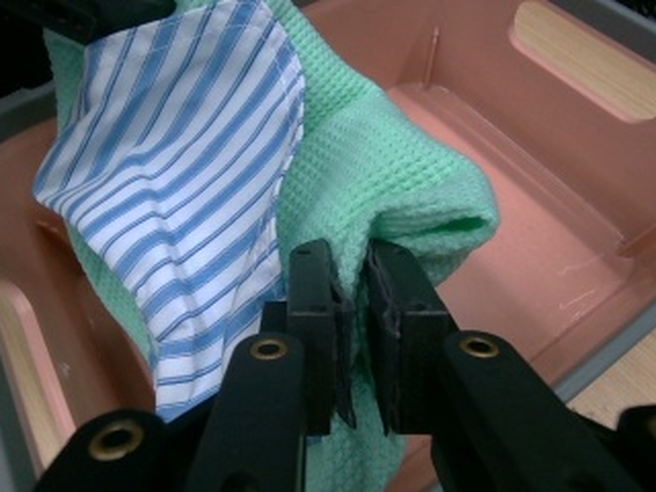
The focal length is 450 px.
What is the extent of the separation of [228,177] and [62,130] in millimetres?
63

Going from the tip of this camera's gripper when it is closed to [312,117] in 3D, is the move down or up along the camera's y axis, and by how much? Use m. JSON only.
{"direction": "up", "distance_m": 0.040}

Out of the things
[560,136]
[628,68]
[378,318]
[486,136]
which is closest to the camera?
[378,318]

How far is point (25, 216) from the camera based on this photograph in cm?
18.7

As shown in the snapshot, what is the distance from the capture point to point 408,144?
0.10 meters

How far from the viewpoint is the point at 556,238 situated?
23.4 cm

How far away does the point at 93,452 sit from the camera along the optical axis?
0.170 feet

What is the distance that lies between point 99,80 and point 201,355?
0.08 m

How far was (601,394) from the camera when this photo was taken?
0.20 m

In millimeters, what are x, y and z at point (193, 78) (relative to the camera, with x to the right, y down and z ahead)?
(-35, -44, 115)

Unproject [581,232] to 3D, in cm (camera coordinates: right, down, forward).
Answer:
(13.1, -0.7, 23.5)

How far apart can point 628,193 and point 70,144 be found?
0.24 meters

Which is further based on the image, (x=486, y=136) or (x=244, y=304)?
(x=486, y=136)

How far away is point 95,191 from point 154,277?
0.125 ft

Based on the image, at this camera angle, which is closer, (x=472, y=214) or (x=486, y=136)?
(x=472, y=214)

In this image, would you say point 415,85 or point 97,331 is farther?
point 415,85

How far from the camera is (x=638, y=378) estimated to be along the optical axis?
0.20m

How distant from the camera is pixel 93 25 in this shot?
0.10 metres

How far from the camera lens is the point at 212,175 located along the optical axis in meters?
0.12

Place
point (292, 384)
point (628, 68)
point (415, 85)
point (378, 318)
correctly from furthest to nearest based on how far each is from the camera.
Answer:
1. point (415, 85)
2. point (628, 68)
3. point (378, 318)
4. point (292, 384)

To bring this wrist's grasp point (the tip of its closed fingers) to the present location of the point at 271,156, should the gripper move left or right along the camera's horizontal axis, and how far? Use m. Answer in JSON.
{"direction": "left", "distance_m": 0.018}

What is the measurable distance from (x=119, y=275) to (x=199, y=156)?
0.04m

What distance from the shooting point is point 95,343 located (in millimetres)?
207

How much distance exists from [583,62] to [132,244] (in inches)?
9.24

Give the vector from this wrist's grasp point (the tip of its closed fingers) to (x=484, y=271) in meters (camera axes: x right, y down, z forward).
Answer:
(0.074, 0.006, 0.114)

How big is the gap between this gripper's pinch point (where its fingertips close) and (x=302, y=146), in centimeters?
3.4

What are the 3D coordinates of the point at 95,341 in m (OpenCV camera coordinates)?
(-0.111, 0.046, 0.208)
